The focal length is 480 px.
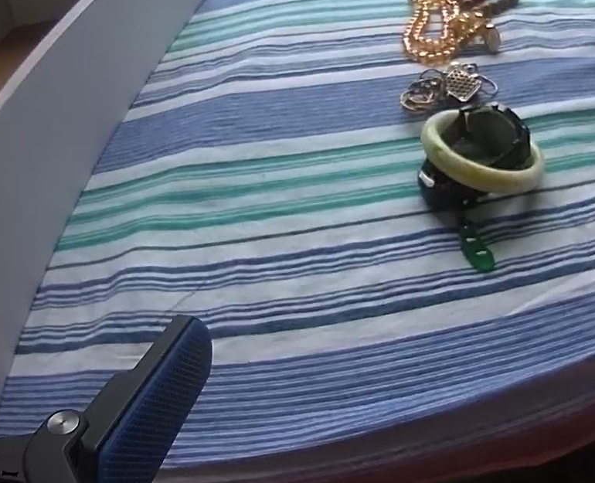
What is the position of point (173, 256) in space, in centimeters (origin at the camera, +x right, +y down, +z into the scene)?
(-7.5, 1.0, 28.0)

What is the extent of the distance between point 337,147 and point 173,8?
232mm

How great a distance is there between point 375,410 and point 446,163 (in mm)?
135

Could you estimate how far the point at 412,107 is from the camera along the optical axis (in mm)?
301

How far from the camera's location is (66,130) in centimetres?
29.9

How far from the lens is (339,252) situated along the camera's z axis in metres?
0.26

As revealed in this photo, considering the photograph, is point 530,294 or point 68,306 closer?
point 530,294

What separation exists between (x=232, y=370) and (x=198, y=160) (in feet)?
0.49

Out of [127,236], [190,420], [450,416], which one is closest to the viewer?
[450,416]

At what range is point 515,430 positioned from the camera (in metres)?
0.20

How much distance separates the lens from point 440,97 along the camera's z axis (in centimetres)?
30.5

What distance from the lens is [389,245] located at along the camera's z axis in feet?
0.85

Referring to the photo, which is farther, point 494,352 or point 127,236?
point 127,236

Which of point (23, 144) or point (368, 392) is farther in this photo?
point (23, 144)

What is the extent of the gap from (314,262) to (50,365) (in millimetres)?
173

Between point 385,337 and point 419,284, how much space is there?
0.04 meters

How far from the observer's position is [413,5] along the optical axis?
0.39 meters

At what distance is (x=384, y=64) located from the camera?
34.9cm

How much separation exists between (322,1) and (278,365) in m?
0.34

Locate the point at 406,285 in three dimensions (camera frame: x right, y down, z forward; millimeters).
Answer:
(57, 24, 246)

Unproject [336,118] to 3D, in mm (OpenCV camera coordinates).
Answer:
(26, -85, 323)

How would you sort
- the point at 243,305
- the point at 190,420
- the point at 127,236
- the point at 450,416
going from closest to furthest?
the point at 450,416, the point at 190,420, the point at 243,305, the point at 127,236

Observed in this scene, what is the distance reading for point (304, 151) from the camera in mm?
311
